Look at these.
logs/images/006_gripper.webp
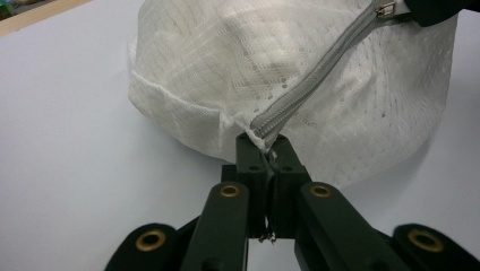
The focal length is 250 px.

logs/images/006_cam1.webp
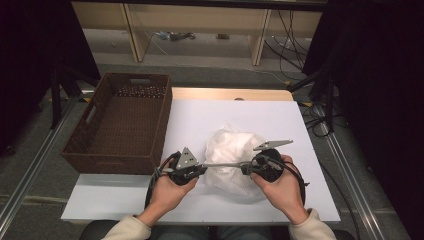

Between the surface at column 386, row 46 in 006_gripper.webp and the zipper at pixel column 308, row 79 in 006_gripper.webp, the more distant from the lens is the surface at column 386, row 46 in 006_gripper.webp.
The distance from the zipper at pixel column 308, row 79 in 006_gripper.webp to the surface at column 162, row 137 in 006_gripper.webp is 0.151 metres.
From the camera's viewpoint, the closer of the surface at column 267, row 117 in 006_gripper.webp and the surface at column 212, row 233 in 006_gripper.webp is the surface at column 212, row 233 in 006_gripper.webp.
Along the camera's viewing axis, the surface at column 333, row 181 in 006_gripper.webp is 0.136 metres out.
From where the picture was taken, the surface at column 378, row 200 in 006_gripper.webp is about 0.181 metres away.
